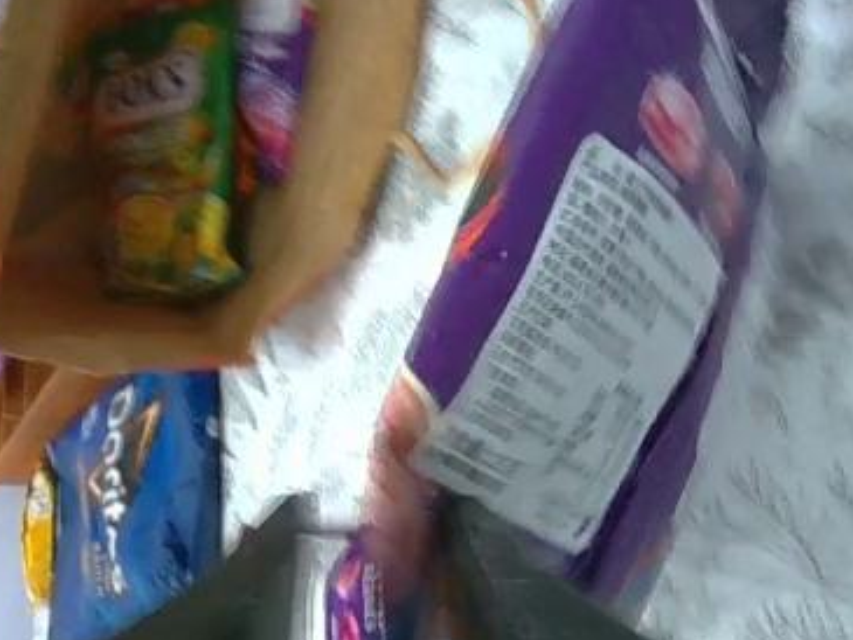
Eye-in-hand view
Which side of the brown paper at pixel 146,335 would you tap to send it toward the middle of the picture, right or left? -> Left
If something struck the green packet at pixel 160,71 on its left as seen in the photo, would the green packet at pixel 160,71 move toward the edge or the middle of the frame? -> The middle
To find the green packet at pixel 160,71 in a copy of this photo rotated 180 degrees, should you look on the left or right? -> Right
